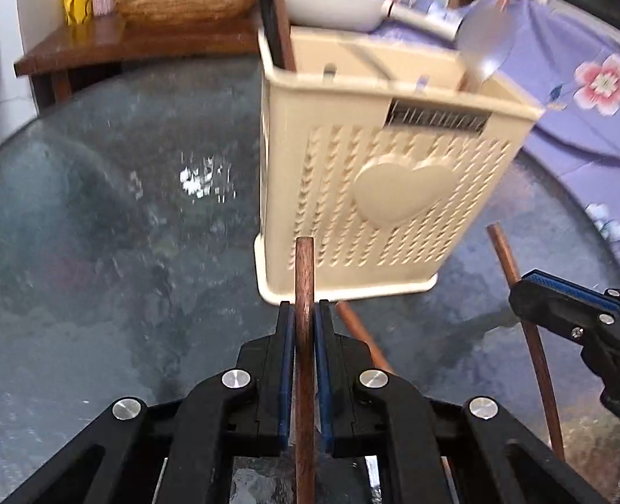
camera to the spot at (225,184) distance pls
(in centimeters) No need to be exact.
Answer:
31
Guess how far the spot at (490,190) is from the lens. (in centimeters) No need to be exact.
Answer:
19
Is the spot at (380,51) set back farther from the camera than the spot at (266,314)? (Y/N)
Answer:
N
camera to the spot at (63,410) distance pls
(in centimeters) No need to be exact.
Answer:
16
How far does the camera sit from the spot at (460,176)? (in centimeters) No need to be exact.
Answer:
17
How far does the camera sit from the spot at (24,392)? (in centimeters) No need to be exact.
Answer:
16
